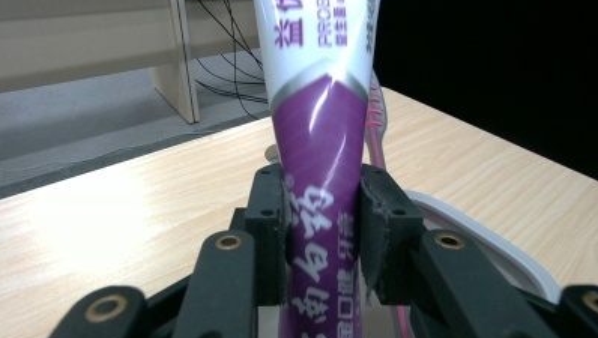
For pixel 20,117 versus pixel 514,235, the deeper object is pixel 20,117.
The distance from the camera to pixel 193,24 comes out to 138 centimeters.
The scene depth at pixel 36,128 is 154 centimeters.
Of the pair pixel 30,323 and pixel 3,23, the one farther out is pixel 3,23.
The distance from the camera to pixel 143,36 comes out to 130 centimeters.
